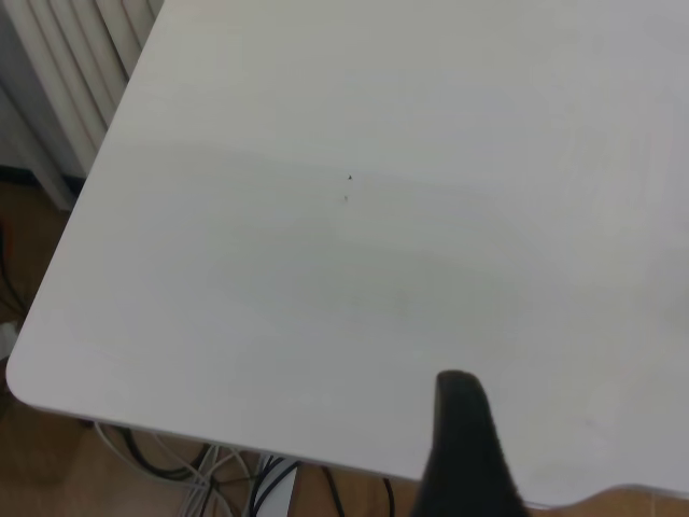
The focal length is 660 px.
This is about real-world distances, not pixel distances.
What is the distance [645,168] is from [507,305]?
0.183 meters

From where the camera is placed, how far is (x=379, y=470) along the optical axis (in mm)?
460

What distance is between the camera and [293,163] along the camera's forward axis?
0.581 m

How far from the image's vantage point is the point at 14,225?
5.768 ft

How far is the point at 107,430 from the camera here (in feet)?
4.727

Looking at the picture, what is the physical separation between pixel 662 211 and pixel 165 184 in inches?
16.54

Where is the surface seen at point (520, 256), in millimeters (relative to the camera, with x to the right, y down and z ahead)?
(136, -8, 534)

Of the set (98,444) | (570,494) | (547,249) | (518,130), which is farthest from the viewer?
(98,444)

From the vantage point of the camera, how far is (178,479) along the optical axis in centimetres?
138.7

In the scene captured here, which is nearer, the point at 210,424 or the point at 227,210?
the point at 210,424

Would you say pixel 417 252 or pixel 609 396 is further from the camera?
pixel 417 252

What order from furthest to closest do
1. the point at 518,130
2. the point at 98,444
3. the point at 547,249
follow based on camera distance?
the point at 98,444, the point at 518,130, the point at 547,249

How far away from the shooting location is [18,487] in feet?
4.573

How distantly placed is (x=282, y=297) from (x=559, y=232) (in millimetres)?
233

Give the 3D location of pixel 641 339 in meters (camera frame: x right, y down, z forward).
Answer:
(0.218, 0.055, 0.501)

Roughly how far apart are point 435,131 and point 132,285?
0.292 meters

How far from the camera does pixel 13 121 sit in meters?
1.477

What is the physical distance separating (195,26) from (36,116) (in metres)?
0.989

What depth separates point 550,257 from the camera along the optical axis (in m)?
0.533

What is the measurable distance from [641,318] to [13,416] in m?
1.394

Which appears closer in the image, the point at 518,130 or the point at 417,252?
the point at 417,252

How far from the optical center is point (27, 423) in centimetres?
146.1

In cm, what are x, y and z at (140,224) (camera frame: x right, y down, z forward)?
(-17.7, -3.5, 55.5)
